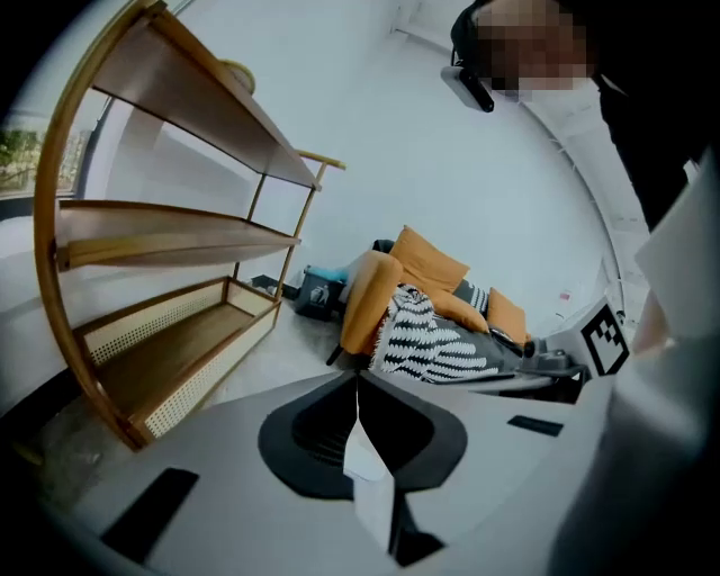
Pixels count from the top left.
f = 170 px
The estimated depth of the point at (449, 259) from the camera is 38.0 inches.
Along the camera's viewing axis, the point at (415, 170) is 38.6 inches out.
The camera sees the point at (340, 178) at a depth of 38.6 inches.
